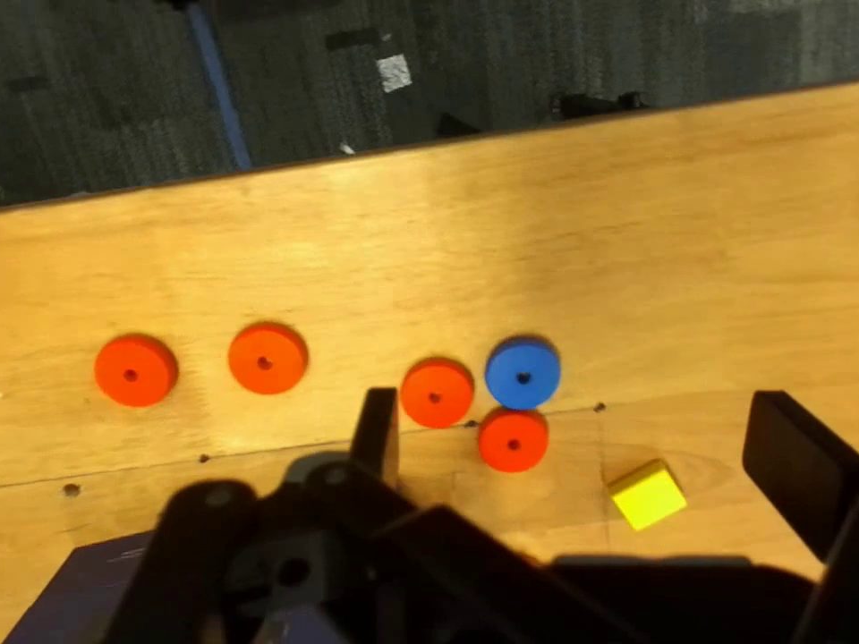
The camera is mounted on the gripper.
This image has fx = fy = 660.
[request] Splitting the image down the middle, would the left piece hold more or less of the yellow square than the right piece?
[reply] Less
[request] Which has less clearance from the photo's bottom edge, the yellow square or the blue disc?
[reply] The yellow square
